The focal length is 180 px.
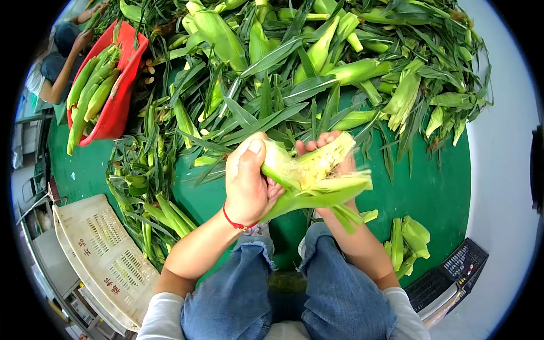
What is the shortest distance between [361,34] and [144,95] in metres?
0.705

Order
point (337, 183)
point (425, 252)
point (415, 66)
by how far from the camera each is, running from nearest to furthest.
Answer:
1. point (337, 183)
2. point (415, 66)
3. point (425, 252)

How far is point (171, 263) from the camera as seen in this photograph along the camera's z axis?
0.736 ft

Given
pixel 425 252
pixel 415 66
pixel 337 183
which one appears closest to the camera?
pixel 337 183

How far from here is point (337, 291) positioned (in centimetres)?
19.8

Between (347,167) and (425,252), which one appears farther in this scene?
(425,252)

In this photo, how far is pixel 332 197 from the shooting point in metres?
0.186

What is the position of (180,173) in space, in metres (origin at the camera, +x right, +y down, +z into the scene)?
(-0.330, 0.010, 0.529)

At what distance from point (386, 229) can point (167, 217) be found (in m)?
0.796

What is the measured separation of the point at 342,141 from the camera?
19.3 cm

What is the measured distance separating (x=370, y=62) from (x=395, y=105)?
148 millimetres

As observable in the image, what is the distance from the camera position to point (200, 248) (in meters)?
0.221

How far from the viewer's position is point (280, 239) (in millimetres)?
575

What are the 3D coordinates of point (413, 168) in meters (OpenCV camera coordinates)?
(0.518, -0.008, 0.521)

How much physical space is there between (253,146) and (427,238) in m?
0.840

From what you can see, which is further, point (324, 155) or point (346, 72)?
point (346, 72)

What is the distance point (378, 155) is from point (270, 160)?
0.478 m

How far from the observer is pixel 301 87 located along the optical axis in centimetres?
37.2

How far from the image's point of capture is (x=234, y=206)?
7.40 inches

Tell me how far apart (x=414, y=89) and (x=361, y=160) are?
0.286 meters

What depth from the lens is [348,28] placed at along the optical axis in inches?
11.80

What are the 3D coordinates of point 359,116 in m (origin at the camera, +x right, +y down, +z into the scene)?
(0.233, -0.154, 0.444)

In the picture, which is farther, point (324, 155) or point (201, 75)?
point (201, 75)
